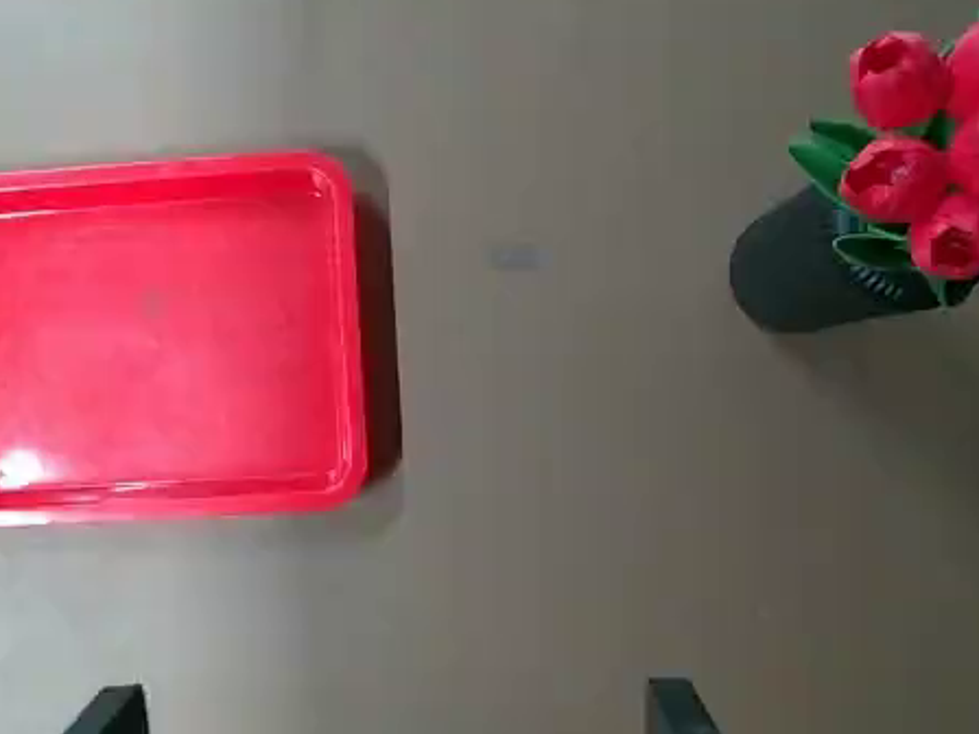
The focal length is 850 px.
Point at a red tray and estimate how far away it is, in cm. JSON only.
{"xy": [145, 333], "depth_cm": 65.2}
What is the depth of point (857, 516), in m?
0.63
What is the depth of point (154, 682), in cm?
65.4
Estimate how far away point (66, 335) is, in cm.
65.5
